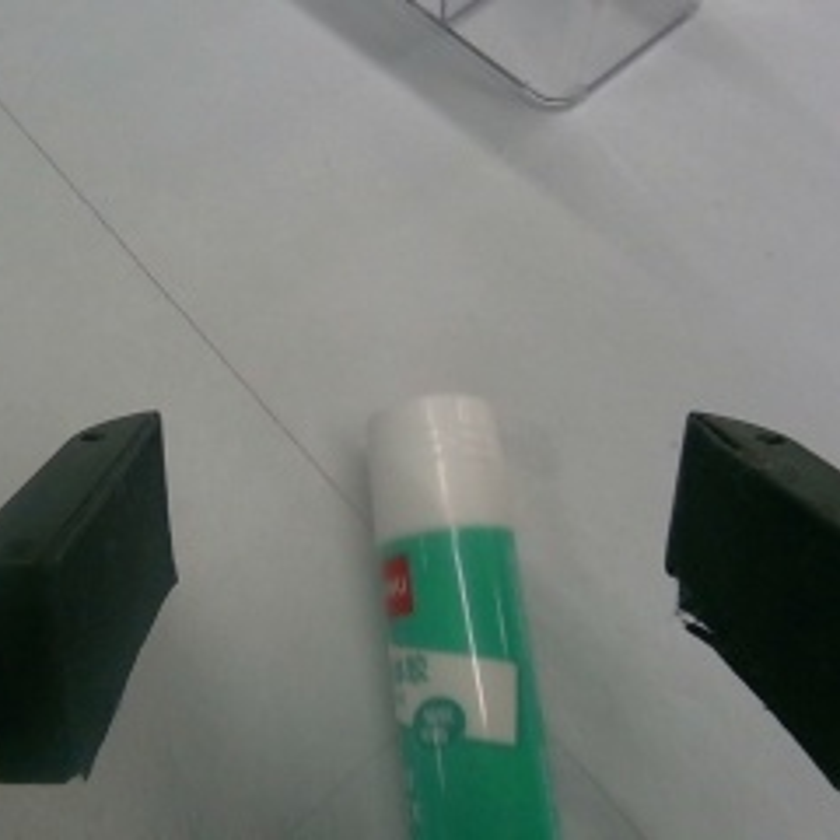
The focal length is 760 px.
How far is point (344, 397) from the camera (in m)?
0.170
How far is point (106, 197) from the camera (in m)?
0.195
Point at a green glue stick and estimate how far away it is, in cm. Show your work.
Position in the image: (460, 614)
Edges: (391, 629), (523, 613)
Size in the image = sqrt((523 - 391)^2 + (629 - 613)^2) = 133 px
Actual size ≈ 2.3 cm
Distance = focal length * actual size / size in the image = 760 * 2.3 / 133 = 13.1 cm
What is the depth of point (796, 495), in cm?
7.6
